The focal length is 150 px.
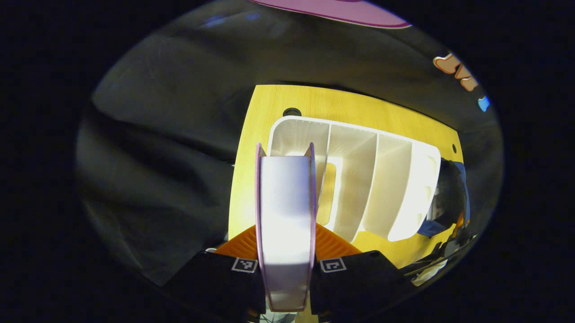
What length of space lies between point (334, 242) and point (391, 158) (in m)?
0.25

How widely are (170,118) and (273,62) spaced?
32.1 cm

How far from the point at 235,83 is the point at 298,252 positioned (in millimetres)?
432

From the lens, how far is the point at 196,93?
270mm

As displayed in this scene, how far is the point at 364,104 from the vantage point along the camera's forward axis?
387mm

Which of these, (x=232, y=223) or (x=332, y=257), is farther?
(x=232, y=223)

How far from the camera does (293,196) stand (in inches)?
3.87

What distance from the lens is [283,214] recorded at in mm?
95

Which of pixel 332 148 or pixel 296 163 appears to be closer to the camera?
pixel 296 163

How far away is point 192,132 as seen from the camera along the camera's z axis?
15.88 inches

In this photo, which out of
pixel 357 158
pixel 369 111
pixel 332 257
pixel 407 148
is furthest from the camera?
pixel 369 111

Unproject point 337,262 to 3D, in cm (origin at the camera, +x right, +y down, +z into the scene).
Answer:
(3.0, 6.7, 6.4)

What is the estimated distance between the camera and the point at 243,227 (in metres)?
0.33

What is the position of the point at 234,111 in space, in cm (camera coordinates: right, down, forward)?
(-18.3, -20.4, 43.4)

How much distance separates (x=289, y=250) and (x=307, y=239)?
0.02m

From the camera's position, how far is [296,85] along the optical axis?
0.39 meters

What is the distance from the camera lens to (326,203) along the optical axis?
347 millimetres

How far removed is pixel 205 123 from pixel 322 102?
0.38 meters

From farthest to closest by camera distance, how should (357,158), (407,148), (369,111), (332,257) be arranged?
(369,111) → (357,158) → (407,148) → (332,257)

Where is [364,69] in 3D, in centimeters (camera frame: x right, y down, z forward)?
(18.2, -25.9, 23.3)

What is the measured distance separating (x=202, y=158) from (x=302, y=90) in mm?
492

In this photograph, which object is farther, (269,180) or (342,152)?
(342,152)

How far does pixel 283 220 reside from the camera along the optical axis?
0.09 m
